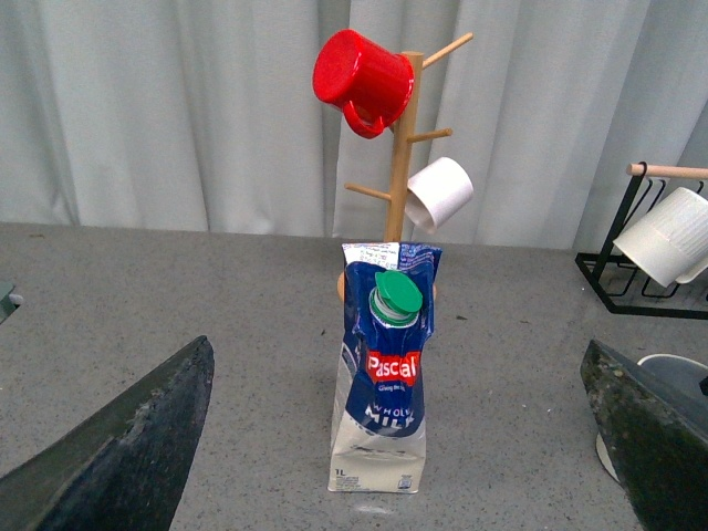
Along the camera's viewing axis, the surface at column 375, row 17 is 52.7 cm out.
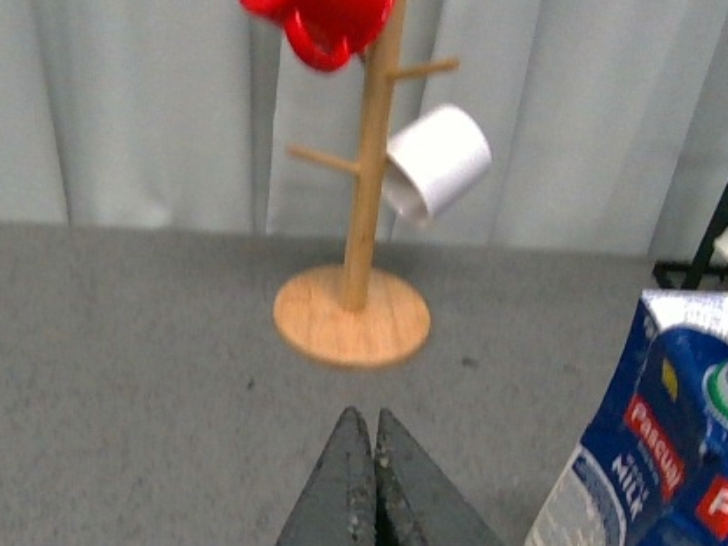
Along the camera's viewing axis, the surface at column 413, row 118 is 64.2 cm out.
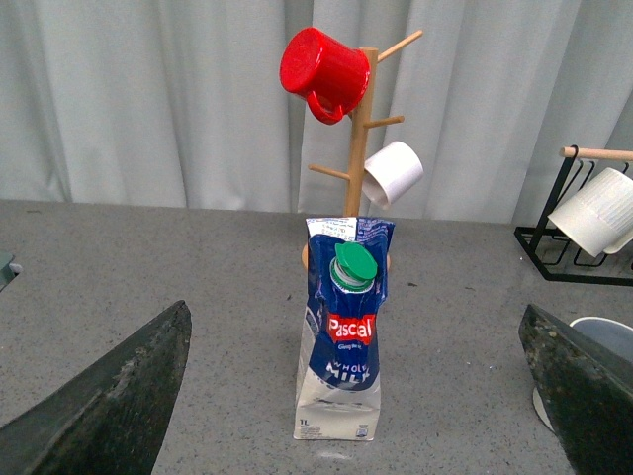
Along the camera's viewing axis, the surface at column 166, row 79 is 59.3 cm out.
